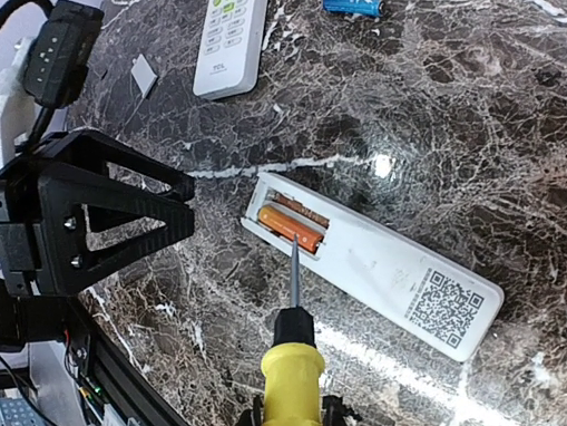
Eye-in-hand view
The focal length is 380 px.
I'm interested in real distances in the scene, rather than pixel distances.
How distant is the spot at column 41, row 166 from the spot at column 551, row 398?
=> About 0.265 m, straight-line.
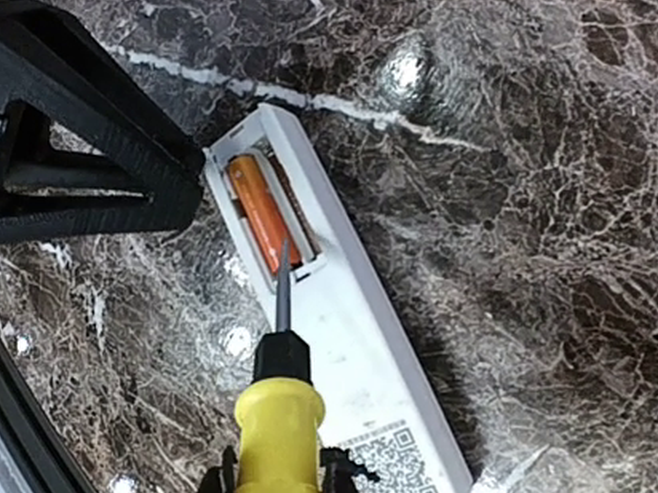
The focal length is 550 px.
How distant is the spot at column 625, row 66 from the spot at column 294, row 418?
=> About 0.138 m, straight-line.
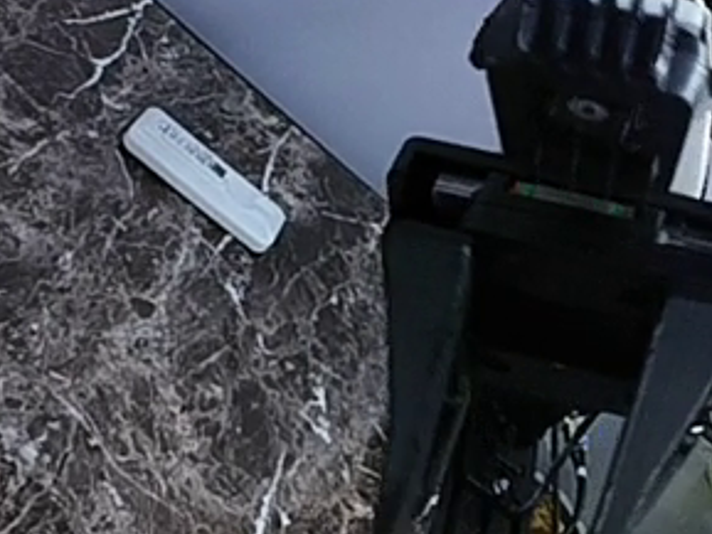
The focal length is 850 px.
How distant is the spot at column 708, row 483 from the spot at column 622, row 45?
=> About 0.835 m, straight-line.
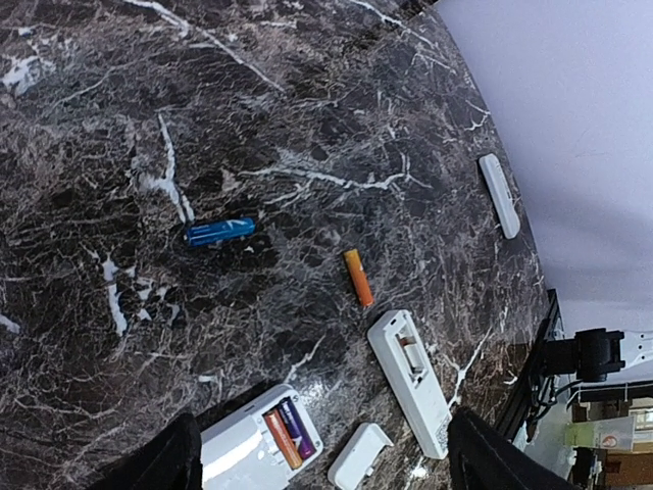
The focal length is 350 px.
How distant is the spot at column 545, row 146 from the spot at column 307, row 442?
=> About 0.691 m, straight-line.
